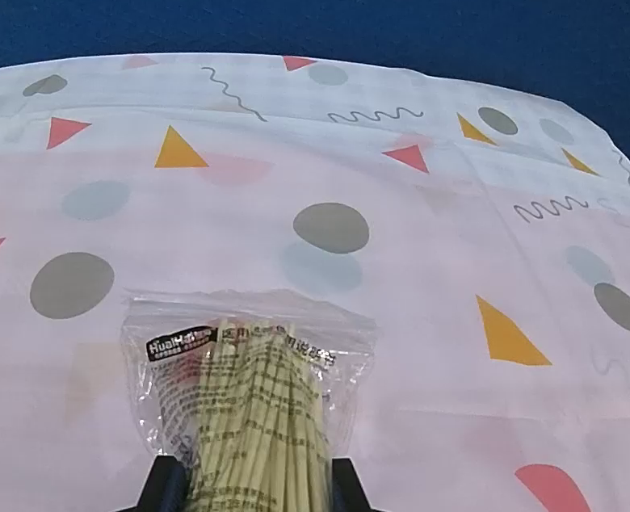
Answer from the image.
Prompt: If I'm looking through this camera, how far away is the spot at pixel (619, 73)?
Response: 38.3 centimeters

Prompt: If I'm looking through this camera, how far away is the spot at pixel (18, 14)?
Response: 30.9 centimeters

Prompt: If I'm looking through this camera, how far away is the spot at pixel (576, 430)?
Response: 14.6 centimeters

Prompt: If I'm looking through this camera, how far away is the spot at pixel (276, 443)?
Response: 10.4 centimeters

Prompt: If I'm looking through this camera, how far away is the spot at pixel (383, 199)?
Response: 23.0 centimeters

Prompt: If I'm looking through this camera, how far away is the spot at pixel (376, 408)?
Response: 14.2 centimeters

